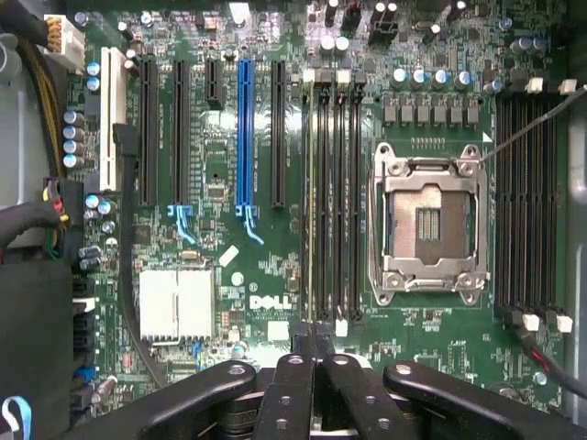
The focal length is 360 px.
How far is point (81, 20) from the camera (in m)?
0.226
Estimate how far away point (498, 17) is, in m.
0.231
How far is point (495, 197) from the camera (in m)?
0.231
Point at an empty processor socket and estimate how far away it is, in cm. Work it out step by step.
Location: (432, 224)
Edge pixels: (428, 158), (428, 291)
Size in the image = 291 - 158 = 133 px
Actual size ≈ 8.4 cm
Distance = focal length * actual size / size in the image = 360 * 8.4 / 133 = 22.7 cm
